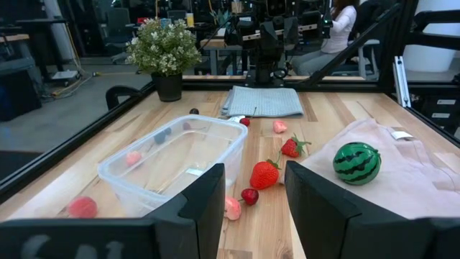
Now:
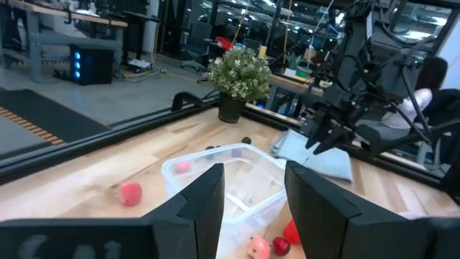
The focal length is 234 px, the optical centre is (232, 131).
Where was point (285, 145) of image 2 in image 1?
[234, 103]
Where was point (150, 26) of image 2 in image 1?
[58, 30]
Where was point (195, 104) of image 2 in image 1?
[130, 95]
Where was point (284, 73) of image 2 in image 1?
[218, 33]
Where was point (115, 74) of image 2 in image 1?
[42, 96]
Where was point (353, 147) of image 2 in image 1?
[297, 81]
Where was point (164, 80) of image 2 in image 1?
[100, 84]
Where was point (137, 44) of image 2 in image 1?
[52, 54]
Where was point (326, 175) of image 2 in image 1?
[278, 116]
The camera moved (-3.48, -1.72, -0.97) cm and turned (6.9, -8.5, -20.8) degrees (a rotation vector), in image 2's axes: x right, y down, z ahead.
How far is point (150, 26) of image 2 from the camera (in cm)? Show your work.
Match in image 1: (58, 30)
Lens distortion: small
Corrected for the turn = (58, 30) rotated by (-6.9, 8.5, 20.8) degrees = (148, 26)
Disparity in x = 148 - 150 = -2 px, too small to triangulate
Estimated depth ≈ 452.8 cm
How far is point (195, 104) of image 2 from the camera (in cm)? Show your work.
Match in image 1: (130, 95)
Lens distortion: small
Corrected for the turn = (130, 95) rotated by (-6.9, 8.5, 20.8) degrees = (183, 98)
Disparity in x = 183 - 195 = -12 px
Pixels from centre = 183 - 232 = -49 px
Depth = (focal length × move right - pixels from centre × move ahead) / disparity = (234 × (-3.48) - (-49) × (-0.97)) / (-12) = (-814.32 - 47.53) / (-12) = -861.85 / (-12) = 71.8 cm
